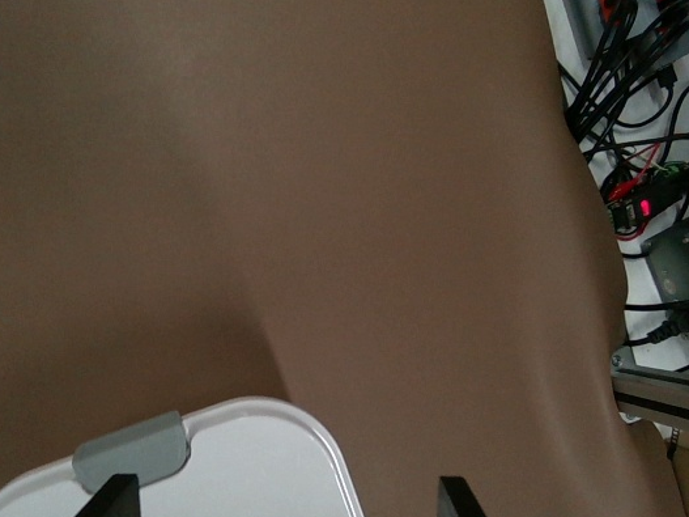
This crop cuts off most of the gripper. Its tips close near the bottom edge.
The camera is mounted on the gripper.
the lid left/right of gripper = Left.
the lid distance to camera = 31.5 cm.
